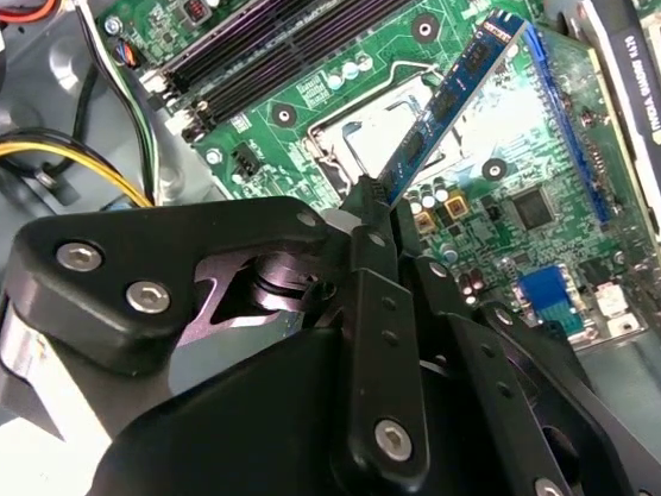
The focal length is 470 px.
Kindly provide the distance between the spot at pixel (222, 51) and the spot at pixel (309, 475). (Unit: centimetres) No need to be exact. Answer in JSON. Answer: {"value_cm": 19}
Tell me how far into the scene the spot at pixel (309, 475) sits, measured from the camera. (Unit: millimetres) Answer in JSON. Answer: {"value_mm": 63}
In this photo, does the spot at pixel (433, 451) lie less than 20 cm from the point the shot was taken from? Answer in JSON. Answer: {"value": true}
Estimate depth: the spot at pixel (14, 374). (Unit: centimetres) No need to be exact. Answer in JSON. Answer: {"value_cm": 8}
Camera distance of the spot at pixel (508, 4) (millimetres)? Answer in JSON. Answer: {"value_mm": 190}
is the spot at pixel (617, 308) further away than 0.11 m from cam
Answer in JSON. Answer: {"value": true}
